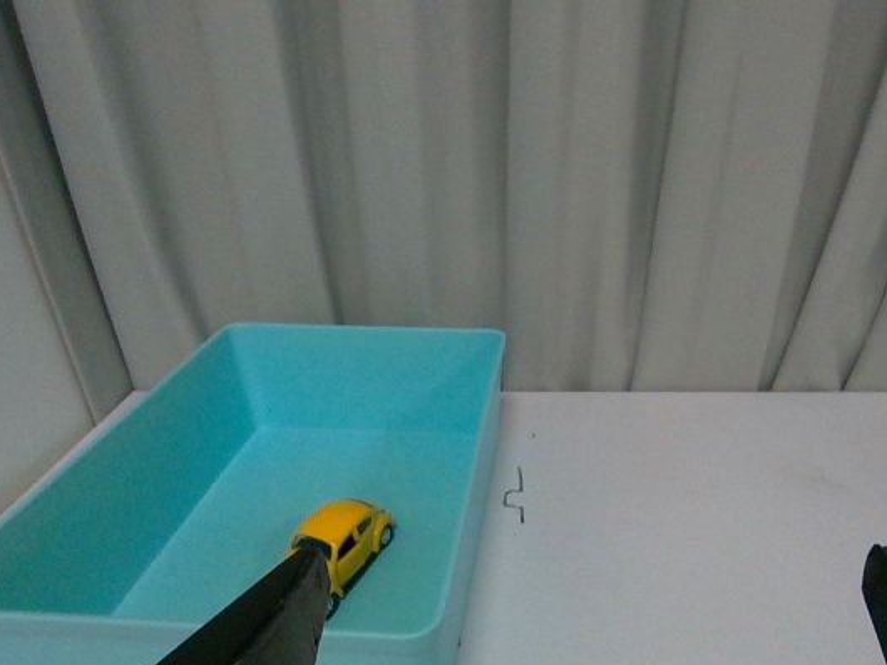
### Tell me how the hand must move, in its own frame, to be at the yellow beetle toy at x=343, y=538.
left 0.118 m, then down 0.198 m, then forward 0.233 m

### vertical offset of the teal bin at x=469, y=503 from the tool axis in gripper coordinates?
down 0.160 m

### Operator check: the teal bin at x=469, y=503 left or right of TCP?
left

